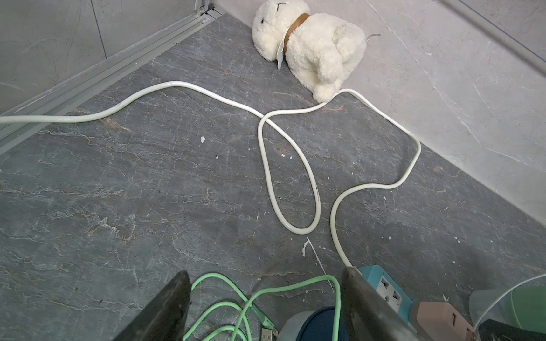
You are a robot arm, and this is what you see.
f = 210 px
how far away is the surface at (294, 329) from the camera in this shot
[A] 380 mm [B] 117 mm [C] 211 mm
C

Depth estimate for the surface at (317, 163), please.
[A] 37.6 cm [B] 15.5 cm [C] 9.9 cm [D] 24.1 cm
A

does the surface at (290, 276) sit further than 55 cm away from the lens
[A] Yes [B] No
B

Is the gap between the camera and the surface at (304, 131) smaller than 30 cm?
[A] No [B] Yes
A

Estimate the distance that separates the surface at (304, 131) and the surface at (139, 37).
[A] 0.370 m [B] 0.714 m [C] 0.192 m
A

